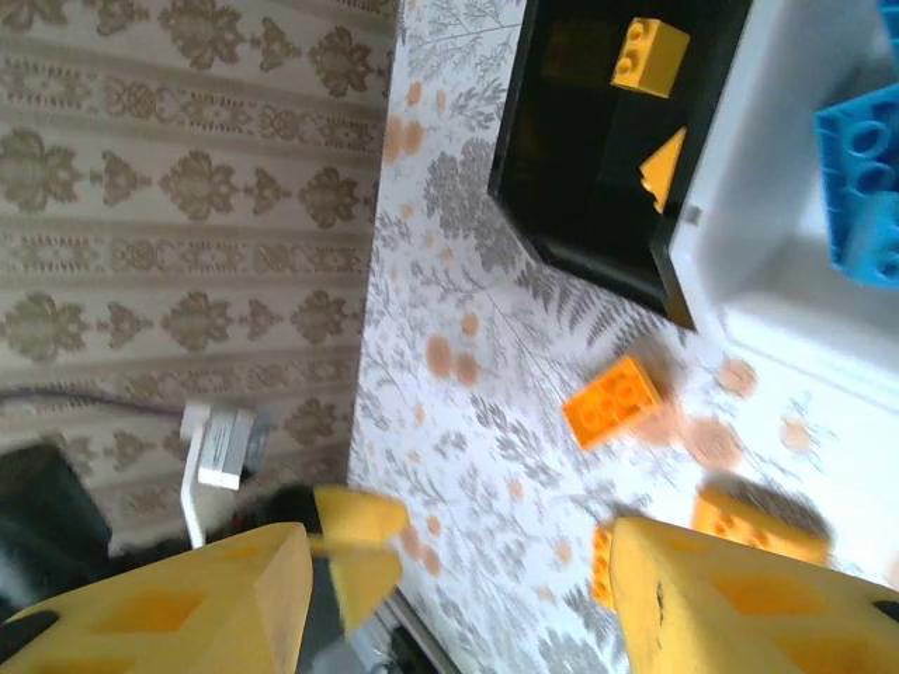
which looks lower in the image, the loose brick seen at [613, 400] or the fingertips the fingertips
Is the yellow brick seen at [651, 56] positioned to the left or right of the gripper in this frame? right
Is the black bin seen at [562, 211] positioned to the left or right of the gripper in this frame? right
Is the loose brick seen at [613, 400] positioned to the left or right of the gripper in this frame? right
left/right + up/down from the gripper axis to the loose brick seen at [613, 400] 93 mm to the right, 96 mm down
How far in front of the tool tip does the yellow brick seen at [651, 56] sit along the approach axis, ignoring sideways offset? 237 mm
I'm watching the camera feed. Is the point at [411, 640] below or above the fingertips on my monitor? below
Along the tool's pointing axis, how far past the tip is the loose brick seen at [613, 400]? 202 mm
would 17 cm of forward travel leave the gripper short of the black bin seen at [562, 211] yes
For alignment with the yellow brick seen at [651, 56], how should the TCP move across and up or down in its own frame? 100 mm to the right, 84 mm up
